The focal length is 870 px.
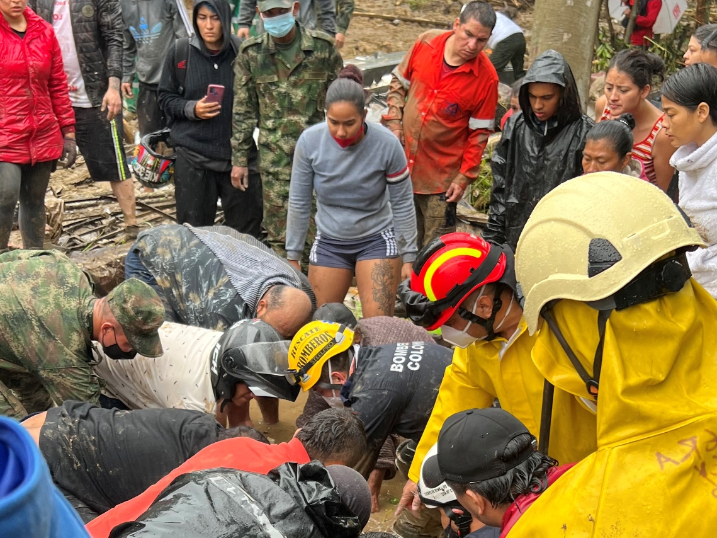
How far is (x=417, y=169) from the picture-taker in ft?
19.8

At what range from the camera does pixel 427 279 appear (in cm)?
298

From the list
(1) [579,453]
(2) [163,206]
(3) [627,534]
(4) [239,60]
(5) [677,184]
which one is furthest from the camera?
(2) [163,206]

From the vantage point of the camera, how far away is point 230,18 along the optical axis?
619 cm

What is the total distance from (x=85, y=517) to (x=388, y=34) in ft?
47.1

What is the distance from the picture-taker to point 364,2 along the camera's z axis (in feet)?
63.9

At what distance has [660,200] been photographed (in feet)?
6.63

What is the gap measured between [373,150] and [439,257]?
2.33 m

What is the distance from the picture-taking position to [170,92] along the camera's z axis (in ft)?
20.4

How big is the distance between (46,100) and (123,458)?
3.20m

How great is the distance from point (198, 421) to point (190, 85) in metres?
3.34

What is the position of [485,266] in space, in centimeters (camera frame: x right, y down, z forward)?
(43, -1, 294)

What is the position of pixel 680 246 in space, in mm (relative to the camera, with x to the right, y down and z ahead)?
(709, -49, 1906)

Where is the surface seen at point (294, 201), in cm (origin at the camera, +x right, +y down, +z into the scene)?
(-40, -43, 546)

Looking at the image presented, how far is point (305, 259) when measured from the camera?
21.3 ft

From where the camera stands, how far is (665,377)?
6.15 feet

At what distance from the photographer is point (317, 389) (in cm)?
414

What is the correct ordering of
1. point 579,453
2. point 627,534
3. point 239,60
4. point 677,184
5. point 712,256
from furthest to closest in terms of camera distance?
point 239,60, point 677,184, point 712,256, point 579,453, point 627,534

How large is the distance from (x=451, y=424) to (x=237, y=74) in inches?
156

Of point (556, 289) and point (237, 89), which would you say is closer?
point (556, 289)

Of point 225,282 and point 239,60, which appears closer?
point 225,282

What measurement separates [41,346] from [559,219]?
2823mm

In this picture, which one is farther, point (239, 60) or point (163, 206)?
point (163, 206)
